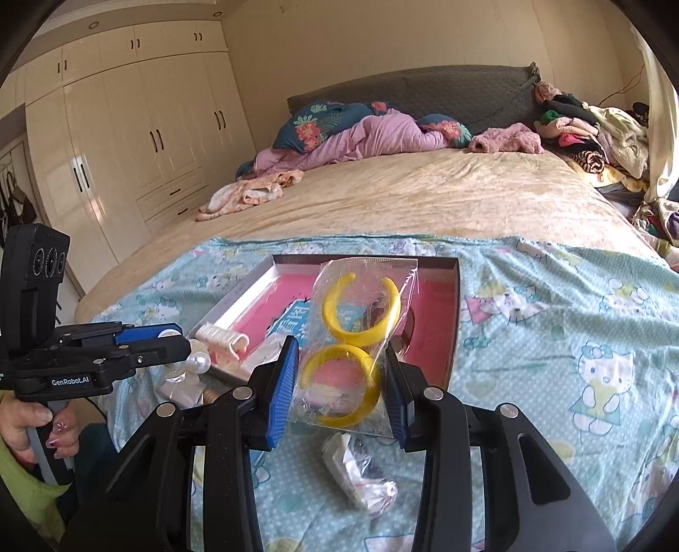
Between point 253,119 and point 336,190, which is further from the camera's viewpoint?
point 253,119

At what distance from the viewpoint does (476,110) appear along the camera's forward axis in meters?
1.359

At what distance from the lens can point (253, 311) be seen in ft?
1.230

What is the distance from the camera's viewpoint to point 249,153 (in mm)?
2666

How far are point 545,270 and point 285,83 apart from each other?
2.768m

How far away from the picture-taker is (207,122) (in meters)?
2.082

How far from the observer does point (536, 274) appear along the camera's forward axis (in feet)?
0.949

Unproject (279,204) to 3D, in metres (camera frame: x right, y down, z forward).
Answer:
(-0.206, -0.266, 0.890)

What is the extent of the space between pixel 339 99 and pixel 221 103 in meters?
1.383

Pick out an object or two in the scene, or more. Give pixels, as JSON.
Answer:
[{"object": "box", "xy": [452, 323]}]

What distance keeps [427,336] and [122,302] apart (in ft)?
2.344

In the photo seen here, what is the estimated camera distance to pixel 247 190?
108.3 cm

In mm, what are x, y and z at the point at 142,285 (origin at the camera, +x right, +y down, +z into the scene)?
(-538, 17, 574)

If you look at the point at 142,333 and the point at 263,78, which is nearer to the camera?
the point at 142,333

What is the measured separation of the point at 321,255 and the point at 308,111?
1349 millimetres

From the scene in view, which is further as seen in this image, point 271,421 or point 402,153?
point 402,153

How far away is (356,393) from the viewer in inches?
3.73

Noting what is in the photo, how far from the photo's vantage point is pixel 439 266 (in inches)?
12.78
